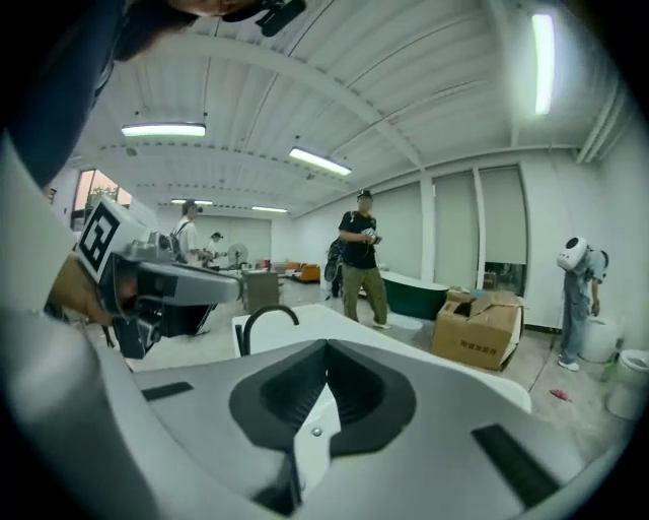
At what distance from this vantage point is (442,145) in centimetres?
188.1

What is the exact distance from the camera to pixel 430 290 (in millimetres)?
2069

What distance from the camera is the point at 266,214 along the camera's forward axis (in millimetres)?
5509

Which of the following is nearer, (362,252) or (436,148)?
(362,252)

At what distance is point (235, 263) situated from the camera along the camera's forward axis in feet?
17.37

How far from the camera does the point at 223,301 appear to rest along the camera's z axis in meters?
0.13

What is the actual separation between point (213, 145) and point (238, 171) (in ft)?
3.29

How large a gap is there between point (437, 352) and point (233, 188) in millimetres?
5582

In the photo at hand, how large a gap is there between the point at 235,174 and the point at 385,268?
4214 millimetres

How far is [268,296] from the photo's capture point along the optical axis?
7.622 feet

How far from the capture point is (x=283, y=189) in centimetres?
421.2

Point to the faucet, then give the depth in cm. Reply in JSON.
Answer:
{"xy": [247, 329], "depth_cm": 44.3}

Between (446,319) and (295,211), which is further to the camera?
(295,211)

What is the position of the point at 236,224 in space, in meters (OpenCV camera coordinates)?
(-3.267, -1.474, 5.113)

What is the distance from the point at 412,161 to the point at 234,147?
3.42 meters

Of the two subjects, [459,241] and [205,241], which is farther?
[205,241]

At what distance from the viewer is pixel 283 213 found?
5.92 meters

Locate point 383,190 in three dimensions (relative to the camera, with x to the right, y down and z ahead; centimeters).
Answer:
(142.2, -179.8, 335.3)
